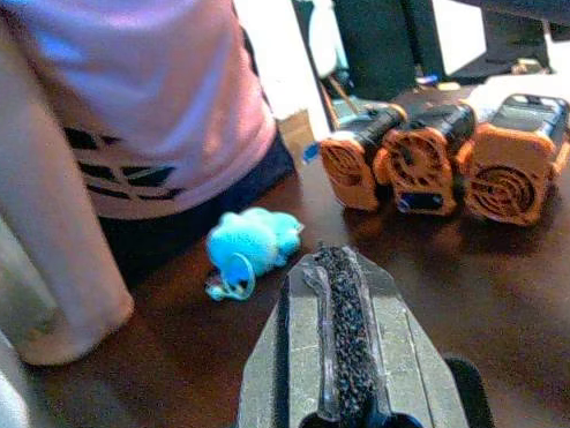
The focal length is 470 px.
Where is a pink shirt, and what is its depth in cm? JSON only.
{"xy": [136, 66], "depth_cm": 44.2}
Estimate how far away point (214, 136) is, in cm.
56.2
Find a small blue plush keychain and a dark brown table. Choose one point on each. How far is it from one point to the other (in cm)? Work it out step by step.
Small blue plush keychain: at (250, 243), depth ~ 45.4 cm
Dark brown table: at (562, 285), depth ~ 32.6 cm
Gap across the image ~ 22.8 cm
Depth gap = 45.4 - 32.6 = 12.8 cm
Total distance = sqrt(gap across the image**2 + depth gap**2) = sqrt(22.8**2 + 12.8**2) = 26.1 cm
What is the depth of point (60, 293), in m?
0.44
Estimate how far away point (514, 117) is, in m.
0.38
